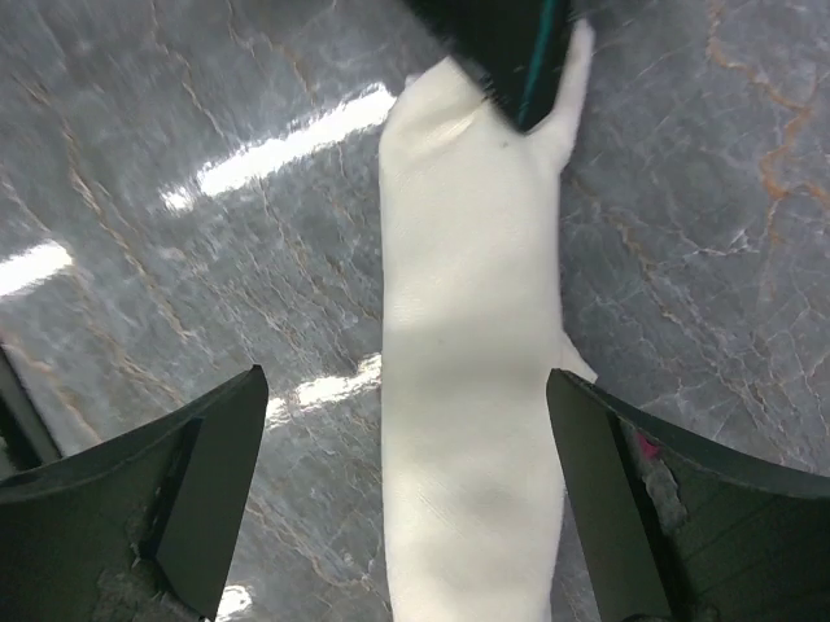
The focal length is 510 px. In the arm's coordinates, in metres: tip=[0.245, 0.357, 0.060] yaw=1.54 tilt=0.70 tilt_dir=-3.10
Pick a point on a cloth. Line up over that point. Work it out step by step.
Cloth: at (474, 336)
Going straight down, the gripper lands at: (410, 365)
Gap right in the image ≈ 0.021 m
Gap up in the image ≈ 0.011 m
Image right, in the arm's axes = (cos(yaw), sin(yaw)) = (cos(1.54), sin(1.54)) = (0.031, 1.000)
Image up, in the arm's axes = (-sin(yaw), cos(yaw)) = (-1.000, 0.031)
Move = gap right × image right + gap up × image up = 0.021 × (0.031, 1.000) + 0.011 × (-1.000, 0.031) = (-0.010, 0.021) m
Goal = tip + move = (0.245, 0.357) + (-0.010, 0.021) = (0.235, 0.378) m
Distance to move = √((-0.010)² + 0.021²) = 0.023 m
Lined up already (within 0.02 m)? 0.023 ≥ 0.02, so no
